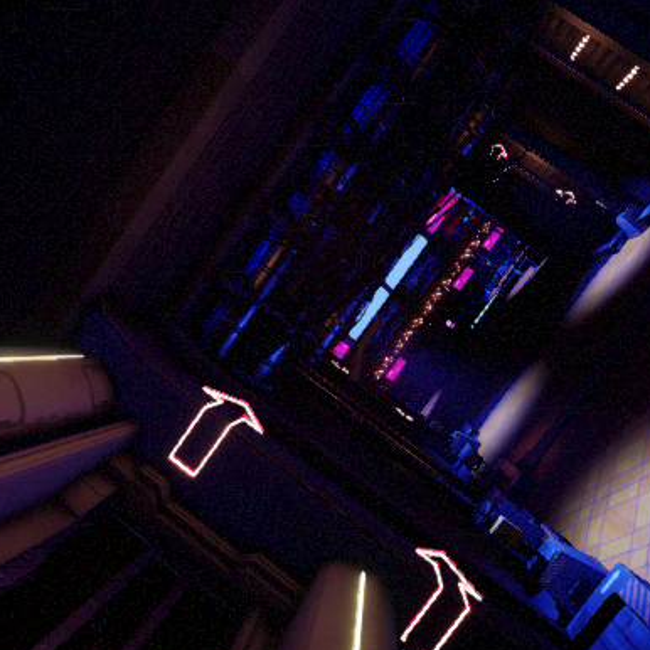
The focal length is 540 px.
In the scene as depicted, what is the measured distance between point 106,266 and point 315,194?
4.82m

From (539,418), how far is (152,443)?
14.7 meters

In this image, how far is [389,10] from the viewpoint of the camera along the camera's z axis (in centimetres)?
970

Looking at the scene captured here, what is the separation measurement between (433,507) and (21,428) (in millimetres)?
10109

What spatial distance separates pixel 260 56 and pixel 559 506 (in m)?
11.7

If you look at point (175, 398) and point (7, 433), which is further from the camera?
point (175, 398)

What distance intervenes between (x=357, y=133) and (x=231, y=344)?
16.0 feet

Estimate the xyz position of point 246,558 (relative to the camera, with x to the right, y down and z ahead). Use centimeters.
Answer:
(-100, 298, 671)

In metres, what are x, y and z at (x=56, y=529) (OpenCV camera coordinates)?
(-2.82, 2.15, 5.53)

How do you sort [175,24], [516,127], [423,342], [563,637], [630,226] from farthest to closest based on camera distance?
[423,342] → [516,127] → [630,226] → [563,637] → [175,24]

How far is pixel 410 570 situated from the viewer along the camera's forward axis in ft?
22.3

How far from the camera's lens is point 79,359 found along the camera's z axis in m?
6.96

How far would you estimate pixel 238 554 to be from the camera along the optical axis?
22.2ft

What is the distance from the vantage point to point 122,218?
6.97m

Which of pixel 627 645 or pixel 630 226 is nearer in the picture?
pixel 627 645

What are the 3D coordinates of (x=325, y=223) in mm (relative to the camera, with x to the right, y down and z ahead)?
(4, -2167, 11778)

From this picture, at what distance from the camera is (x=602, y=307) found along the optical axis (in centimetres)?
2027

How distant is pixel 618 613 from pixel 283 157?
9.43m

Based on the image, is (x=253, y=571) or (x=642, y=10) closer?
(x=253, y=571)

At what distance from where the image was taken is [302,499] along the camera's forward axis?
274 inches

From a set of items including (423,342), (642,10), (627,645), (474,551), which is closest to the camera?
(627,645)

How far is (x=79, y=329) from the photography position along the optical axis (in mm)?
7381

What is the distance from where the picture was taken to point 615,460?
12.1 metres
